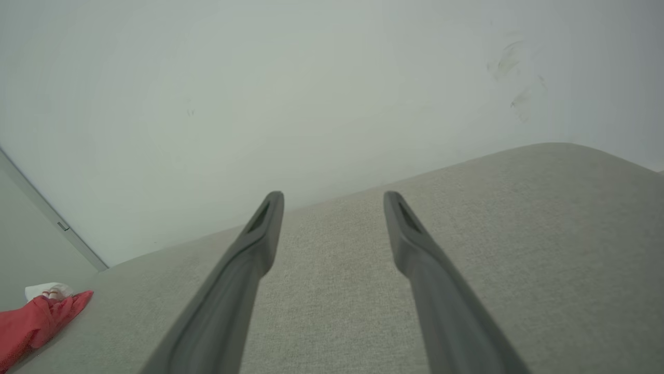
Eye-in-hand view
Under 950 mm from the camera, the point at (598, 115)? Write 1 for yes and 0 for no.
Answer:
1
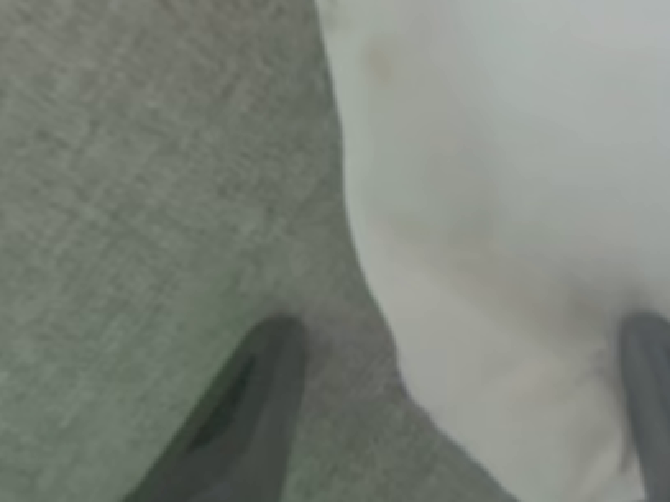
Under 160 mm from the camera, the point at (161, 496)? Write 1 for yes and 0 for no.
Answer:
1
